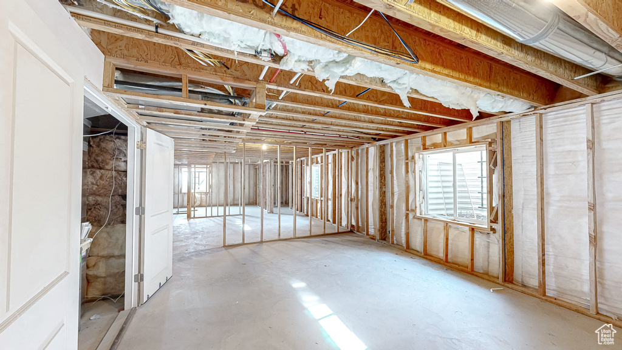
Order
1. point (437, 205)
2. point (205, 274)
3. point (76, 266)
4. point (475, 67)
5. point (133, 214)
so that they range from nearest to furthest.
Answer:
point (76, 266)
point (475, 67)
point (133, 214)
point (205, 274)
point (437, 205)

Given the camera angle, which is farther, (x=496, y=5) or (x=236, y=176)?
(x=236, y=176)

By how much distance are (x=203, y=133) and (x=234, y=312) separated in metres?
2.32

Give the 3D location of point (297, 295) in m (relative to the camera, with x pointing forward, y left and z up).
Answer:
(2.81, 0.17, -1.45)

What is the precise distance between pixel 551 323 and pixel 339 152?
472 cm

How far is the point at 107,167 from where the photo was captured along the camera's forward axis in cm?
275

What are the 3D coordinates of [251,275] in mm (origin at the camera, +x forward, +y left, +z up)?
(3373, 858, -1457)

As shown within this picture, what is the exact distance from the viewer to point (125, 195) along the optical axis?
9.41ft

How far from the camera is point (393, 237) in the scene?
4984mm

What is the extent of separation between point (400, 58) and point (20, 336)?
2.24 metres

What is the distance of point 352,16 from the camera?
5.11 ft

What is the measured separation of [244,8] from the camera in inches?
47.1

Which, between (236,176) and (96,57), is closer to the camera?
(96,57)

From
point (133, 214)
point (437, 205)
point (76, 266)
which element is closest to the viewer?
point (76, 266)

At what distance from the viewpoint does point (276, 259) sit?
403 centimetres

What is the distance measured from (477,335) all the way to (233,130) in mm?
3446

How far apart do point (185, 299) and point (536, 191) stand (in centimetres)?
444

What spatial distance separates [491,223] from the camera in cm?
329

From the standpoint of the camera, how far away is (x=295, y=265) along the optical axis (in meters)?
3.75

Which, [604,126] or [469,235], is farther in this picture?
[469,235]

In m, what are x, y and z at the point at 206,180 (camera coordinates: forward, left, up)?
(8.88, 3.97, -0.22)

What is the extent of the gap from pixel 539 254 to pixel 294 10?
3.70 metres

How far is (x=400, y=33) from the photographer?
5.74ft
